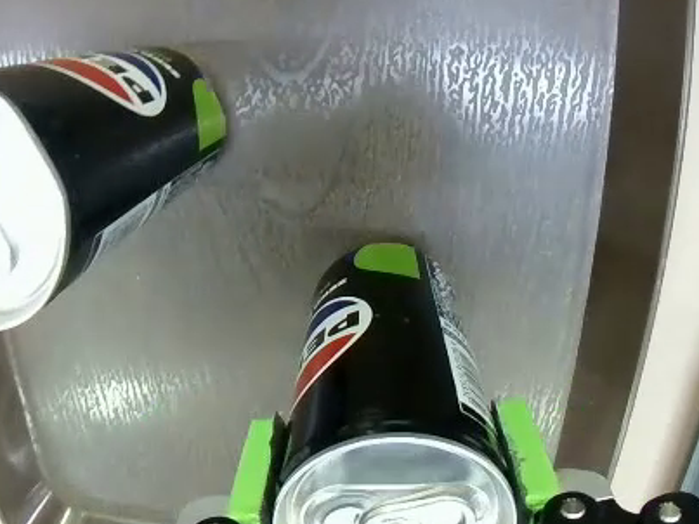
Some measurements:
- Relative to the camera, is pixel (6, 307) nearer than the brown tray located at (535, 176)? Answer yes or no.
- yes
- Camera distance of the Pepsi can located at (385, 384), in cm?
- The Pepsi can located at (385, 384) sits about 12.8 centimetres away.
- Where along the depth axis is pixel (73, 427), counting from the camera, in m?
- Pixel (73, 427) sits about 0.272 metres away.
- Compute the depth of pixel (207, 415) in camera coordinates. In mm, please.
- 263 millimetres, roughly.
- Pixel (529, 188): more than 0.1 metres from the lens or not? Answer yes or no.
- yes
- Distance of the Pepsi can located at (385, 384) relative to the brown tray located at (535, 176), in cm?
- The distance is about 12.2 centimetres.
